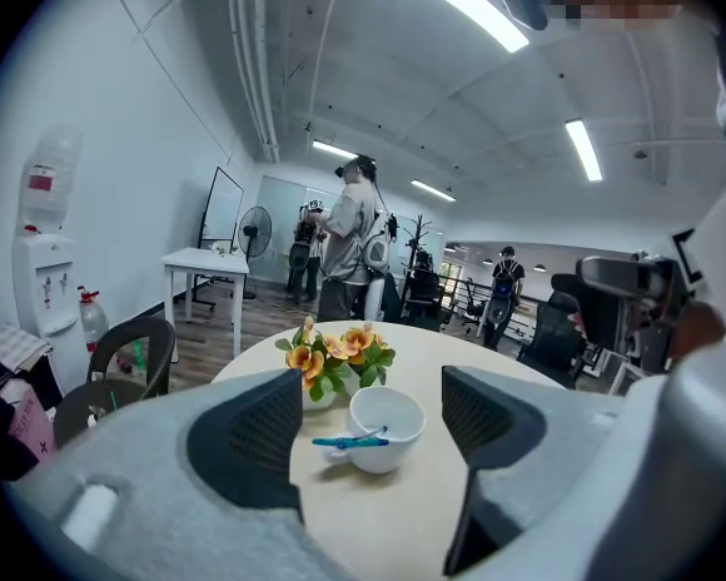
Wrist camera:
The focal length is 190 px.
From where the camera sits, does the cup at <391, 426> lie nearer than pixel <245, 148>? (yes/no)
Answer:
yes
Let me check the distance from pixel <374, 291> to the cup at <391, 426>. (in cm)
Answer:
96.4 cm
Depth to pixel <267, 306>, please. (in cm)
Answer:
270.9 cm
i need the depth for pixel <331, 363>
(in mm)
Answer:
270 mm
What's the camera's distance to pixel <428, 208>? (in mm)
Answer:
5190 mm
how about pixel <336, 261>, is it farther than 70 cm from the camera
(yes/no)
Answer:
yes
